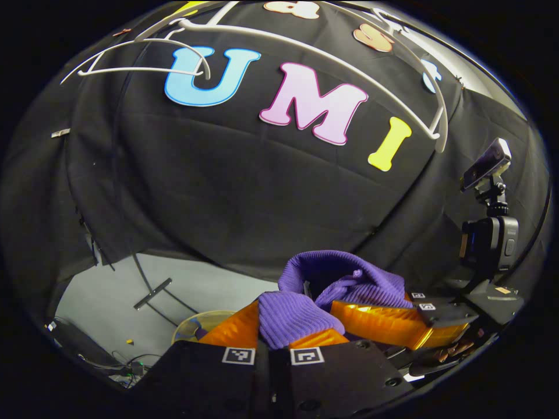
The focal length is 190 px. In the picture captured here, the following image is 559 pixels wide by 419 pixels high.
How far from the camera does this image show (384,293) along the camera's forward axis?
0.101 m

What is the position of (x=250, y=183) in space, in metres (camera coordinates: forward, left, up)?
(0.615, 0.097, 0.099)

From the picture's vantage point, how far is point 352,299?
0.367 ft

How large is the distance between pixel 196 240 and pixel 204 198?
0.868 feet

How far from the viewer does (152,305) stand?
58.7cm

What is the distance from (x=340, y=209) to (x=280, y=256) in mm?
372

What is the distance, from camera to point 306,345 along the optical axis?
0.064 meters

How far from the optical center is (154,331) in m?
0.485

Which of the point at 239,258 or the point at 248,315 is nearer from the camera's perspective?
the point at 248,315

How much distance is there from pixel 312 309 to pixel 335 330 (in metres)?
0.021

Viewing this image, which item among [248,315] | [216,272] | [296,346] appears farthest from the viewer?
[216,272]

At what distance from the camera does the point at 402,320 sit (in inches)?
2.63

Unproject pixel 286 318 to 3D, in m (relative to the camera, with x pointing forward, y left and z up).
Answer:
(0.086, -0.005, -0.067)

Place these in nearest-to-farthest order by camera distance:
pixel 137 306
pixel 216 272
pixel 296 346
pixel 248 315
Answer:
1. pixel 296 346
2. pixel 248 315
3. pixel 137 306
4. pixel 216 272

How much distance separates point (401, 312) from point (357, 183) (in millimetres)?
598

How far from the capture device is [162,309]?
59.7cm

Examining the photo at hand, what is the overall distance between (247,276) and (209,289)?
205mm

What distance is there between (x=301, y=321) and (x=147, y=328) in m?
0.869

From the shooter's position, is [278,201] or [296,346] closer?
[296,346]

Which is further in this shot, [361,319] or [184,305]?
[184,305]

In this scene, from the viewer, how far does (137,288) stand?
24.64 inches

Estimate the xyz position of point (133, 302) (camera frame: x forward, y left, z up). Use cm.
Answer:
(55.2, 67.6, -49.0)

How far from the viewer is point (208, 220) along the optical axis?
2.302 feet
